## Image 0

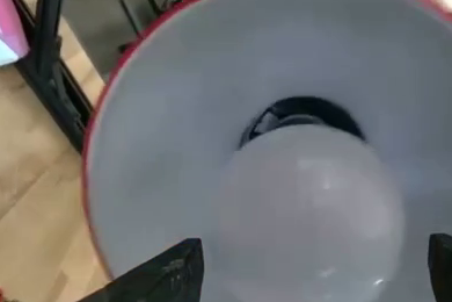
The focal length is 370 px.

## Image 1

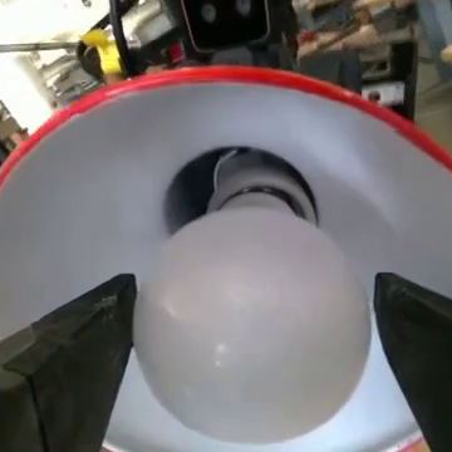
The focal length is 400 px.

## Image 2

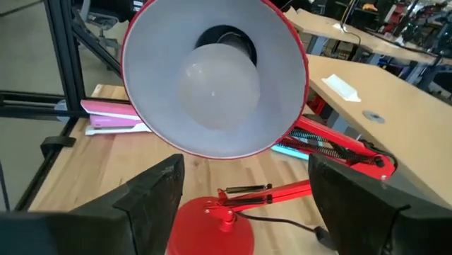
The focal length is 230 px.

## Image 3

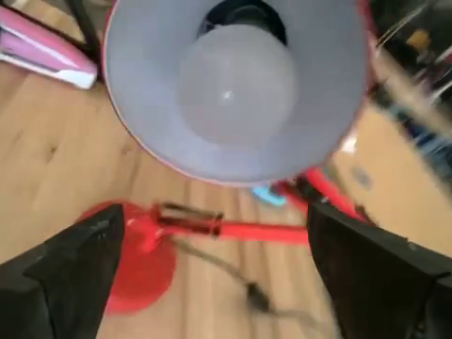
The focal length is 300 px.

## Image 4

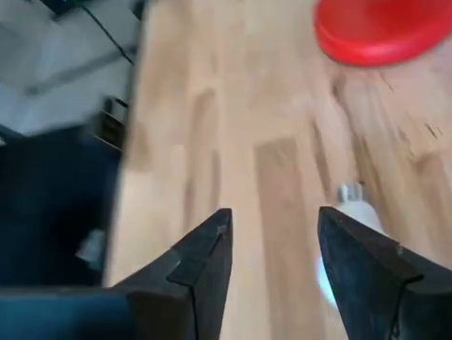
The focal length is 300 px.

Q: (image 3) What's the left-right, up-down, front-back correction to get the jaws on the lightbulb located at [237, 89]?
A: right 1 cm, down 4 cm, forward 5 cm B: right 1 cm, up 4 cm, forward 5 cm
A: B
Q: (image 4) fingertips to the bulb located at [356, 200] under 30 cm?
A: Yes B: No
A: A
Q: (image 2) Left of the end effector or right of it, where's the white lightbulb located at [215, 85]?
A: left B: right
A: A
